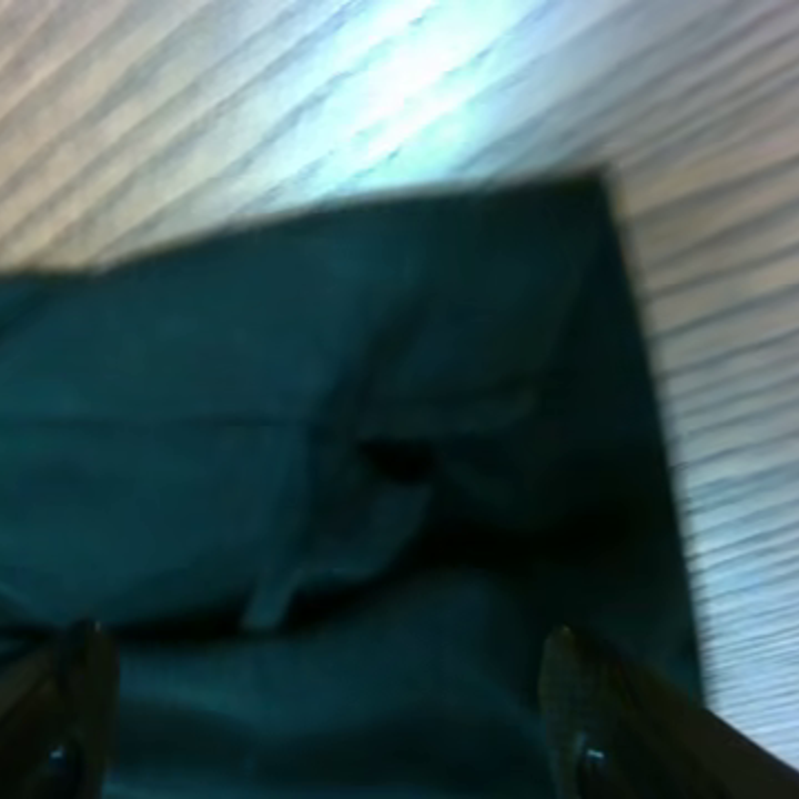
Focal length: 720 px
> Horizontal alignment with the black garment at pixel (280, 447) requires moving which way, left or right?
left
> Determine the axial distance between the fingertips and the black garment at pixel (280, 447). No need to be exact.
10 centimetres
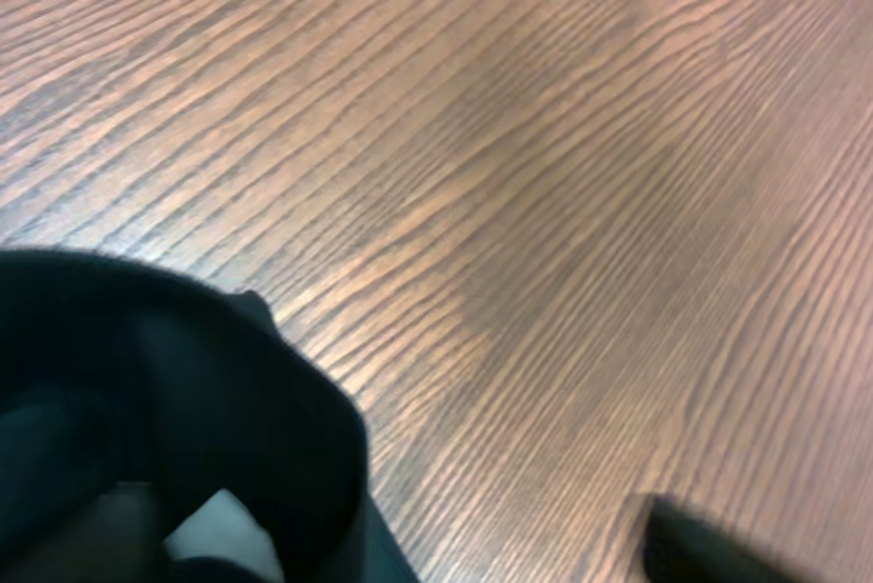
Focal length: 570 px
> Horizontal alignment with the black garment at pixel (54, 375) requires moving which way, left or right?
left
> Determine the axial distance between the fingertips and the black garment at pixel (54, 375). No need to be exact.
8 centimetres
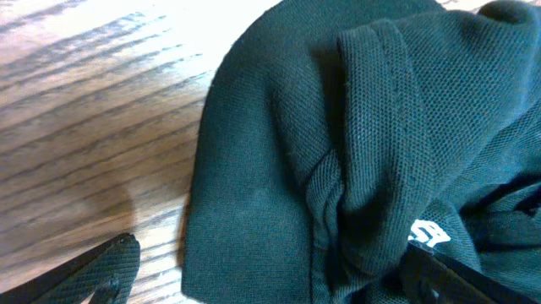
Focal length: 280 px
> Horizontal alignment with the cloth at pixel (370, 131) requires moving which way, left or right?
right
